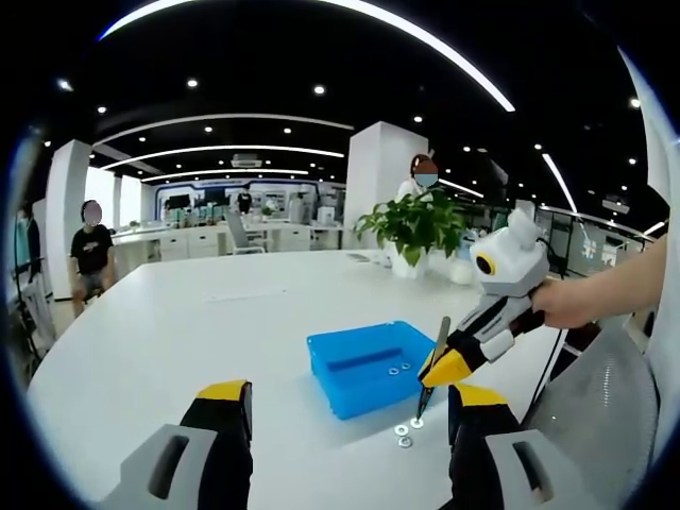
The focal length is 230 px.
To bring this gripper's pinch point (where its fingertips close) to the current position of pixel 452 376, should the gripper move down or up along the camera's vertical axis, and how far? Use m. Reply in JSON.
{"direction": "down", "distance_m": 0.035}

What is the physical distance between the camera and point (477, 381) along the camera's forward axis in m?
0.28

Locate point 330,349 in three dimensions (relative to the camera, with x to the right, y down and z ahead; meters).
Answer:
(-0.029, 0.104, 0.311)

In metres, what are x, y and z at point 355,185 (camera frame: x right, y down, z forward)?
(0.066, -1.436, 3.305)

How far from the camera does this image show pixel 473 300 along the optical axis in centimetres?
62.1

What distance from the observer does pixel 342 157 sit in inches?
178.72

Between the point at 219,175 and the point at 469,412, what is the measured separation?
5.58 m

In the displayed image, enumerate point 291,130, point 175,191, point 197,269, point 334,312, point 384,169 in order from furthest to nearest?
point 175,191, point 291,130, point 384,169, point 197,269, point 334,312

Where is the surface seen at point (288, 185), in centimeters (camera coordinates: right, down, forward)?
(-141.2, -206.5, 460.8)

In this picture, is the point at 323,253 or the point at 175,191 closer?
the point at 323,253

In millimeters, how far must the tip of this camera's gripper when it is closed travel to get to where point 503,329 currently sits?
140

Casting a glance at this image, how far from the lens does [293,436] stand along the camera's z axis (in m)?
0.19

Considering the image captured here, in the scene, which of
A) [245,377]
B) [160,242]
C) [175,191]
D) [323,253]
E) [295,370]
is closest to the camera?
[245,377]

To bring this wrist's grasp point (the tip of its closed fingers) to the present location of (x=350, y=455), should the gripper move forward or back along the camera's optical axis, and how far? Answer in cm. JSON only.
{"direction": "forward", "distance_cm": 5.8}

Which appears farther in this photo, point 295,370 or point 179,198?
point 179,198

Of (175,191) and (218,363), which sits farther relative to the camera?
(175,191)

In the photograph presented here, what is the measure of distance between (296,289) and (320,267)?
0.883ft

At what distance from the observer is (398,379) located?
23.0 cm

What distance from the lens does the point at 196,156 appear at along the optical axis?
141.59 inches

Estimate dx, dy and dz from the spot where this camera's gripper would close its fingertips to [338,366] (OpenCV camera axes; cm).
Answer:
(-2.2, 7.3, 19.7)

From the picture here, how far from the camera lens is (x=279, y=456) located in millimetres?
162

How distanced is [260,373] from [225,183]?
17.273 ft

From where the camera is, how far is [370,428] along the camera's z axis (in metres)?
0.21

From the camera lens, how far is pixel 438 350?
20.7 cm

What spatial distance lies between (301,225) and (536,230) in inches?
106.75

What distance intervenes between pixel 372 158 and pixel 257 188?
288.8 centimetres

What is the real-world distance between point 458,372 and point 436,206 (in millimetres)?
638
